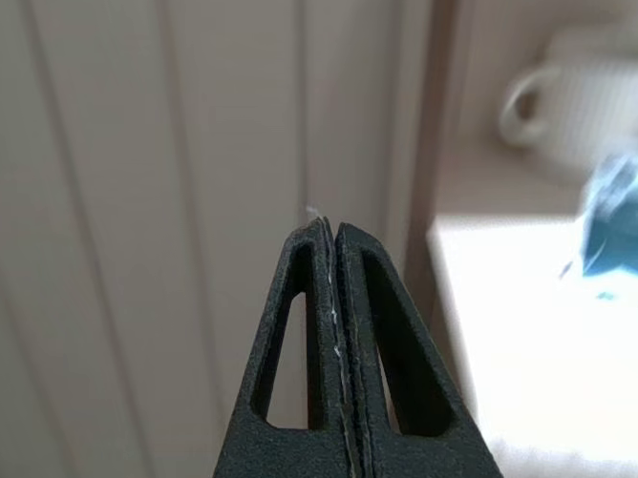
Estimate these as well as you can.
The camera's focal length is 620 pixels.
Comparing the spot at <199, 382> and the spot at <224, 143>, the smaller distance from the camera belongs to the spot at <224, 143>.
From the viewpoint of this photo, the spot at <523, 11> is 21.4 inches away.
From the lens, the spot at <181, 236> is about 26.1 inches away.
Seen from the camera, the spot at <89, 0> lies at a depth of 20.3 inches.
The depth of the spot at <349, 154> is 23.9 inches.
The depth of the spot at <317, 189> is 24.8 inches.
